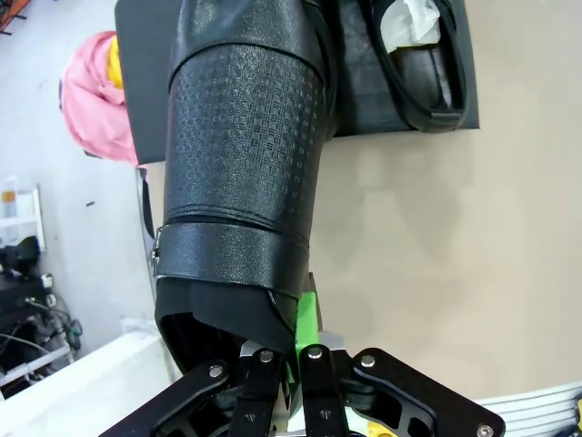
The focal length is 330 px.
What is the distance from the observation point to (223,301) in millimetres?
113

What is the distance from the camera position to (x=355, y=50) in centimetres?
30.7

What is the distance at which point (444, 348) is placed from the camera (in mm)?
401

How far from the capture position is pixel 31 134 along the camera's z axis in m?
1.89

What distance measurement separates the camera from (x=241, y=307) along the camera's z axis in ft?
0.37

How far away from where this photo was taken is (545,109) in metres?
0.32

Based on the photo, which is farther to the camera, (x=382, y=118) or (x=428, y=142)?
(x=428, y=142)

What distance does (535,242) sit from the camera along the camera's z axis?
0.35 meters

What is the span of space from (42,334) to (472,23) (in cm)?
313.6

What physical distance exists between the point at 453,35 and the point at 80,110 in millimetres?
867

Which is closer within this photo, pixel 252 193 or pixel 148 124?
pixel 252 193

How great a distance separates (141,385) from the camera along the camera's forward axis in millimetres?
1437

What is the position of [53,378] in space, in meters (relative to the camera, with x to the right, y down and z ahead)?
(-1.137, 0.726, 1.135)

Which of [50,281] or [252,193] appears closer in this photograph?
[252,193]

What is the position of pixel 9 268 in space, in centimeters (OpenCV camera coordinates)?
(-232.6, 36.0, 195.5)

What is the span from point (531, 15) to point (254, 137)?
1.506 feet

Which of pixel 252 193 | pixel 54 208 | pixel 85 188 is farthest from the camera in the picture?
pixel 54 208

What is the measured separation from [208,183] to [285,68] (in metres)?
0.06

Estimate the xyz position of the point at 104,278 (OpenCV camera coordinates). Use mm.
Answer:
(-1172, 333, 1788)

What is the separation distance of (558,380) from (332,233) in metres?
0.43

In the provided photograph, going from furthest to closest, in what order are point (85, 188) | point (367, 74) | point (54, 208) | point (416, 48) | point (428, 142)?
point (54, 208)
point (85, 188)
point (428, 142)
point (367, 74)
point (416, 48)

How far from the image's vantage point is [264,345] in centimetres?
11.4

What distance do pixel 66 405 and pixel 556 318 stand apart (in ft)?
5.37
